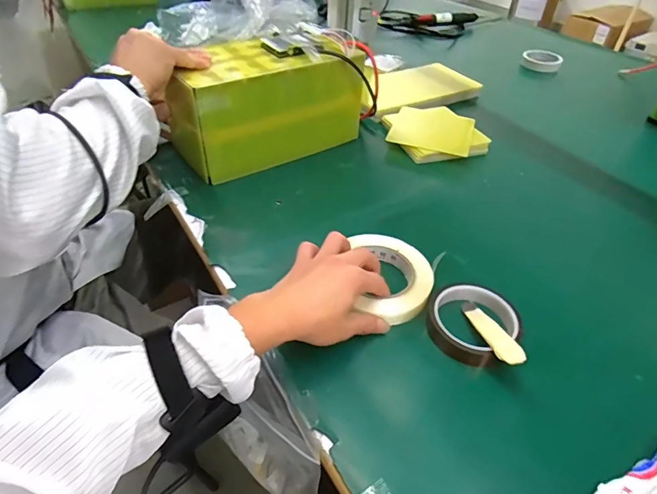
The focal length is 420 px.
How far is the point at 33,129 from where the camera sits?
34.9cm

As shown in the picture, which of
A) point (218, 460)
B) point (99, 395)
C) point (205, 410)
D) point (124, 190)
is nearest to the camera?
point (99, 395)

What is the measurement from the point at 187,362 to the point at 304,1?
3.370 ft

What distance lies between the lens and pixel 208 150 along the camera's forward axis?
587mm

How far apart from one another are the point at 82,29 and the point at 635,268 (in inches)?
61.07

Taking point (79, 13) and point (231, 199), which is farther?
point (79, 13)

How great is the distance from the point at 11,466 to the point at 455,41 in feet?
4.008

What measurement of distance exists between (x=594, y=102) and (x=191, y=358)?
1085 millimetres

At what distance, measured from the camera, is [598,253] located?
21.55 inches

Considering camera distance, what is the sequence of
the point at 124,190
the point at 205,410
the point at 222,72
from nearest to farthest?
the point at 205,410, the point at 124,190, the point at 222,72

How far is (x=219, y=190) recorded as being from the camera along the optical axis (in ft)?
2.025

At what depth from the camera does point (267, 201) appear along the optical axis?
0.593 meters

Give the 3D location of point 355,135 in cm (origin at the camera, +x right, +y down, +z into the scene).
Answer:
(4.7, -19.2, 72.0)

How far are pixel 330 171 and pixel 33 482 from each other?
510mm

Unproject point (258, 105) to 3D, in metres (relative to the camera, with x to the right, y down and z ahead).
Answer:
(-0.097, -0.195, 0.578)

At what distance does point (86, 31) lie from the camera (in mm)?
1310

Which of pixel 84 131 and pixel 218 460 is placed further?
pixel 218 460

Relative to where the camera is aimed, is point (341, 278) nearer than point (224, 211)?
Yes

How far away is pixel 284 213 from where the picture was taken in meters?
0.573

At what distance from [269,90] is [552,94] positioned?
2.511 ft

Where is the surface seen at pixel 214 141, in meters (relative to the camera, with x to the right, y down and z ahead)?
(-0.158, -0.146, 0.581)

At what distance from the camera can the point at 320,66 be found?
0.601 m

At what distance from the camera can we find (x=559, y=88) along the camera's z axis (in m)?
0.993
